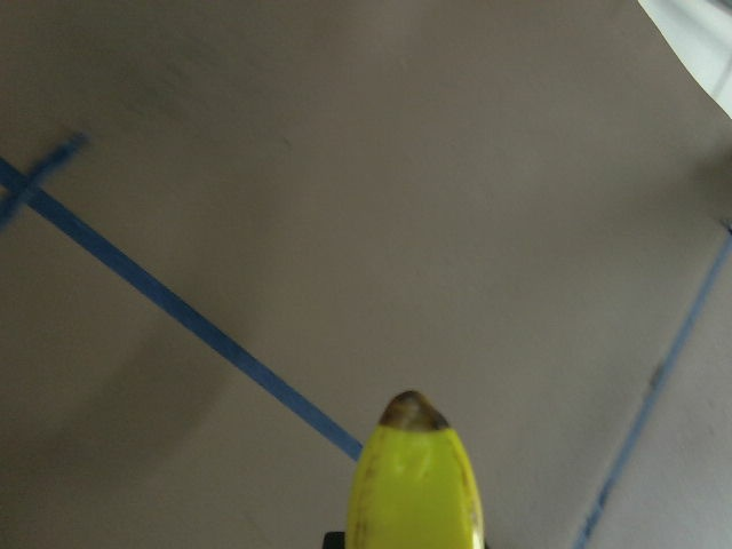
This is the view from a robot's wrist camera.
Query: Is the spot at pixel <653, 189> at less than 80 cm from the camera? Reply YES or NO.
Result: YES
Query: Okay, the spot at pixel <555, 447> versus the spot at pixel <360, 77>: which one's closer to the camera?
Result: The spot at pixel <360, 77>
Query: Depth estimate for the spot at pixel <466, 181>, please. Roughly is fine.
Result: 35 cm
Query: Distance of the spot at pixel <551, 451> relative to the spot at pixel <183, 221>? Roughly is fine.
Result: 29 cm
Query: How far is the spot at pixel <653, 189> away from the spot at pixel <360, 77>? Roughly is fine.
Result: 25 cm
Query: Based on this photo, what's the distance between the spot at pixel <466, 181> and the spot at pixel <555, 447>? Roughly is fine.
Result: 20 cm
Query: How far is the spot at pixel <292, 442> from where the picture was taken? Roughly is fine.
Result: 30 cm
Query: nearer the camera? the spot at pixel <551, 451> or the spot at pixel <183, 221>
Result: The spot at pixel <183, 221>
